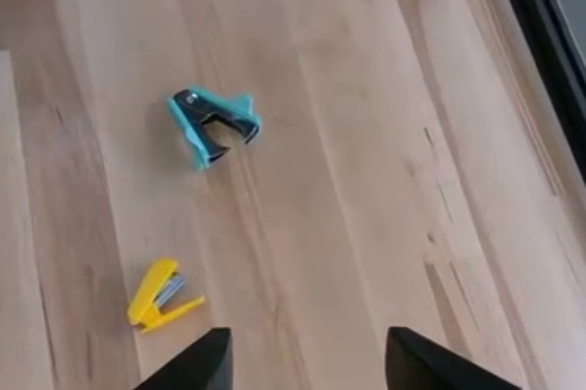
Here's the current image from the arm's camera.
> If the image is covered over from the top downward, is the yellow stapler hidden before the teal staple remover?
No
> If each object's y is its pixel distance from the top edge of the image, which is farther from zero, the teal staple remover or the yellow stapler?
The yellow stapler
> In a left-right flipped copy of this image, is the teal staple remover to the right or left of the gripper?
Right
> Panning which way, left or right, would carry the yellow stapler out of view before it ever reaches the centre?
Right
